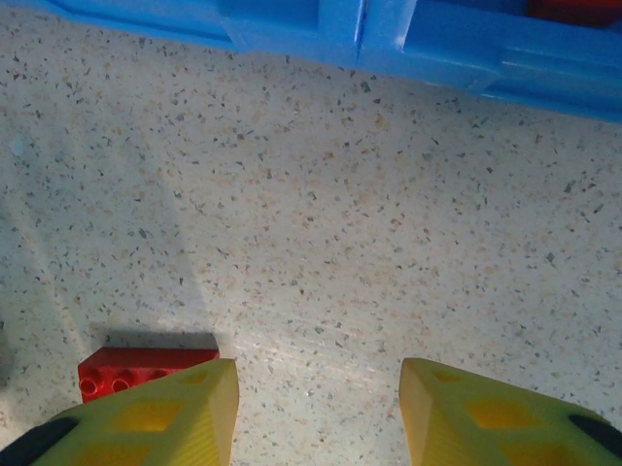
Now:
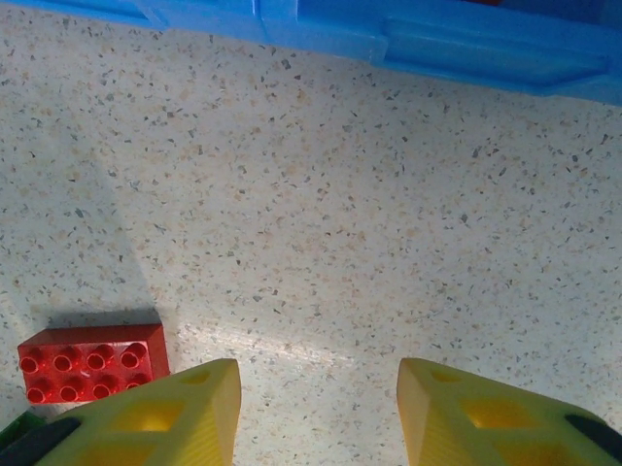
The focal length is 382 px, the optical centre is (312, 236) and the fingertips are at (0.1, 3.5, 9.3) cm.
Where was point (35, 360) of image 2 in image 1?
[94, 382]
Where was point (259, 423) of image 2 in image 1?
[312, 459]
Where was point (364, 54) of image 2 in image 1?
[465, 84]
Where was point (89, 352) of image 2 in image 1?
[146, 376]
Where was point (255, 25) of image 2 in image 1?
[349, 50]
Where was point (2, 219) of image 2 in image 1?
[67, 236]
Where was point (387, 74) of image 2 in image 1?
[474, 100]
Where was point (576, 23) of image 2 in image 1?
out of view
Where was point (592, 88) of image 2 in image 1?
out of view
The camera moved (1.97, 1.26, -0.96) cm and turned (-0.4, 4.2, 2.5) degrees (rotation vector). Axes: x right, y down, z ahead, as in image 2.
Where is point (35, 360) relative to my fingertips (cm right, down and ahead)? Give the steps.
Match in image 1: (94, 382)
Lens distortion: small
Corrected for the turn = (94, 382) rotated by (0.4, -4.2, -2.5) degrees = (63, 396)
Shift in y = 396 - 360 = 36 px
Pixels from centre = 396 - 236 = 160 px
Depth = (focal length * move down - pixels from centre * move ahead) / shift = (382 * 1.26 - 160 * (-0.96)) / 36 = (481.32 - (-153.6)) / 36 = 634.92 / 36 = 17.6 cm
Right of the camera ~ -13.0 cm
Down from the camera ~ 5.8 cm
From the fingertips = (right, down, depth) - fingertips = (-13.0, 5.8, 17.6) - (0.1, 3.5, 9.3) = (-13.1, 2.3, 8.3) cm
Between the fingers? no
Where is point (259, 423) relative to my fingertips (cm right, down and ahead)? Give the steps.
Match in image 1: (312, 459)
Lens distortion: small
Corrected for the turn = (312, 459) rotated by (0.4, -4.2, -2.5) degrees = (294, 456)
Shift in x = 294 - 259 = 35 px
Pixels from centre = 294 - 312 = -18 px
Depth = (focal length * move right - pixels from centre * move ahead) / shift = (382 * 1.97 - (-18) * (-0.96)) / 35 = (752.54 - 17.28) / 35 = 735.26 / 35 = 21.0 cm
Right of the camera = (x - centre x) * depth / focal length = (259 - 312) * 21.0 / 382 = -2.9 cm
Down from the camera = (y - centre y) * depth / focal length = (423 - 236) * 21.0 / 382 = 10.3 cm
From the fingertips = (right, down, depth) - fingertips = (-2.9, 10.3, 21.0) - (0.1, 3.5, 9.3) = (-3.0, 6.8, 11.7) cm
Between the fingers? no
